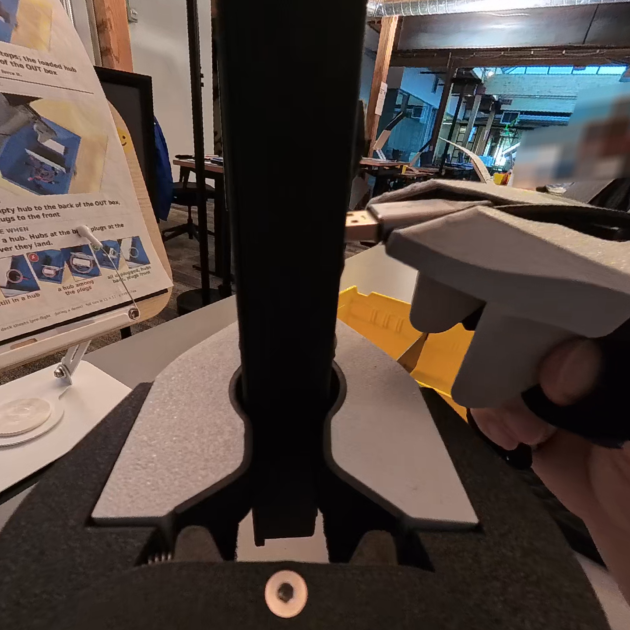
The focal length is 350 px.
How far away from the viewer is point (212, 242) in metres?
3.54

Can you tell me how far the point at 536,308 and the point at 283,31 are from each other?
76 mm

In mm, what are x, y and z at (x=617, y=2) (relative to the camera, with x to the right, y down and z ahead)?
(3577, -3668, 4876)

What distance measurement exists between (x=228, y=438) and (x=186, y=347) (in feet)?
1.73

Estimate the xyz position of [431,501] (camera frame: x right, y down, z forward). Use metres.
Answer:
(0.021, 0.035, 0.065)

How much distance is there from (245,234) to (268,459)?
0.06m

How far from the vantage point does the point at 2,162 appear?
11.18 inches

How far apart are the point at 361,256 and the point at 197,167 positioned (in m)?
1.14

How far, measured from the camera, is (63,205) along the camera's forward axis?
1.051 ft

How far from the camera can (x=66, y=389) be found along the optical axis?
423 millimetres

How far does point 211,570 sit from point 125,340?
0.59m

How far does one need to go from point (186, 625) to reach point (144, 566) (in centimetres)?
1.1

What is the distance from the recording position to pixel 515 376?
0.362ft

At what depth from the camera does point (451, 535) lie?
6.0cm

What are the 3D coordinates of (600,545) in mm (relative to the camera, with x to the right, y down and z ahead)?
(126, 103, 157)

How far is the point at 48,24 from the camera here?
0.33 m

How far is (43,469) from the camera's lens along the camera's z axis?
1.063 ft

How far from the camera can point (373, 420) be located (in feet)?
0.27
